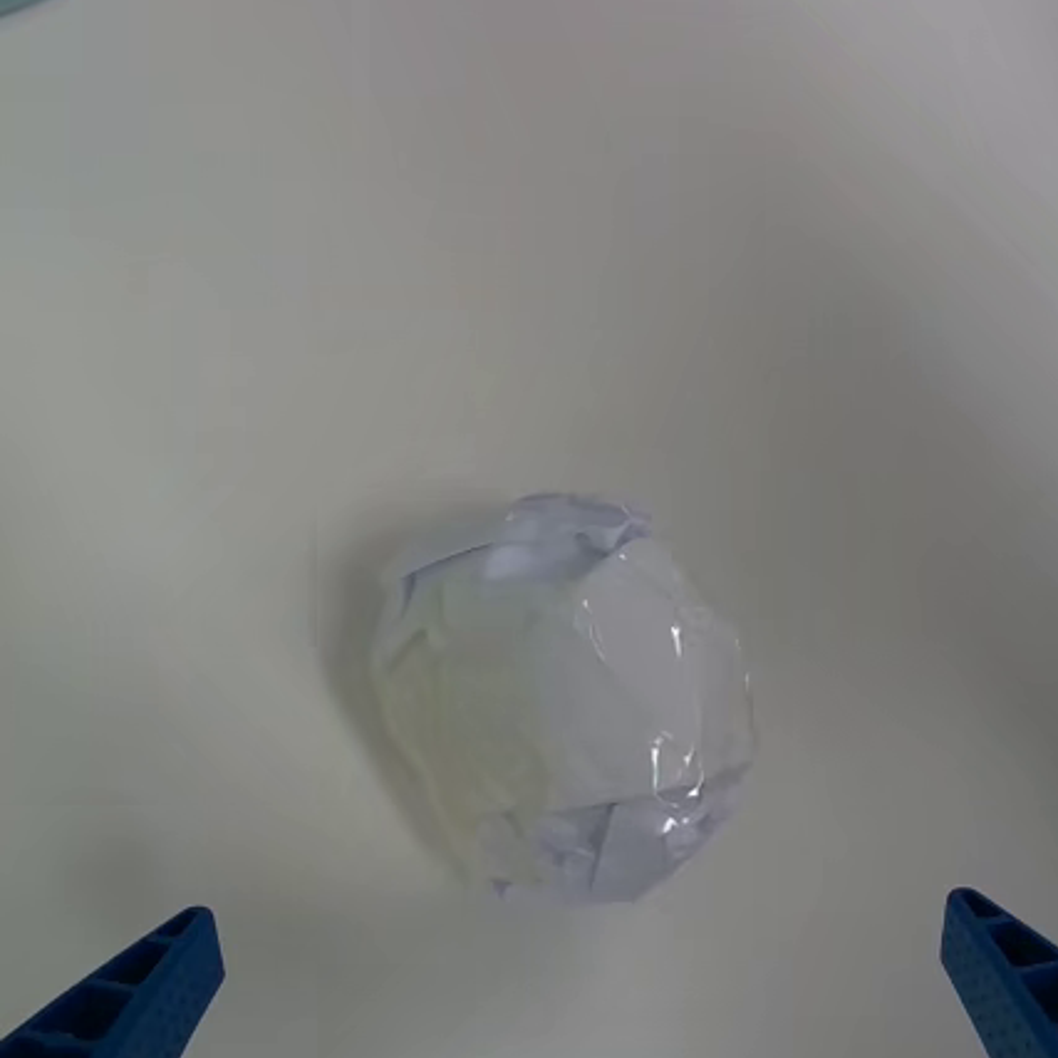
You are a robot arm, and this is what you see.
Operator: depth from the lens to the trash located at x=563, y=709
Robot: around 16.2 cm
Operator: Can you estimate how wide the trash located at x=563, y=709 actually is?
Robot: around 6.6 cm
